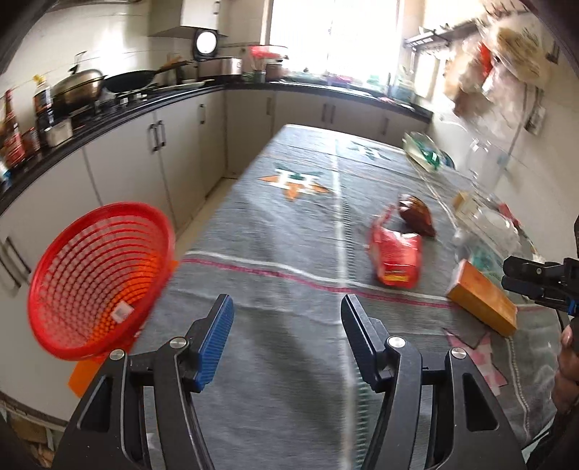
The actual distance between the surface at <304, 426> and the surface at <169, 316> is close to 12.0 cm.
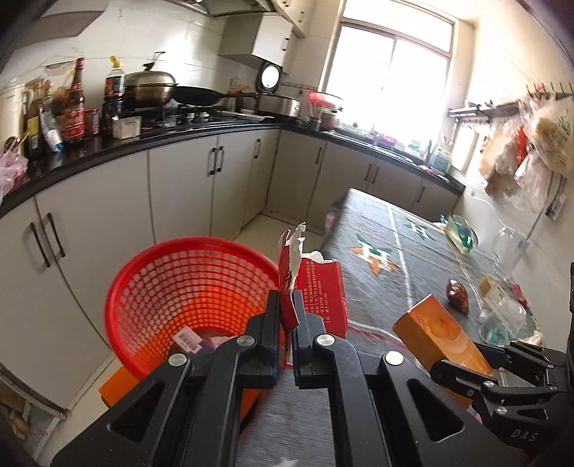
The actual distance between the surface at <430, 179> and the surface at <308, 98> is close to 124.1 cm.
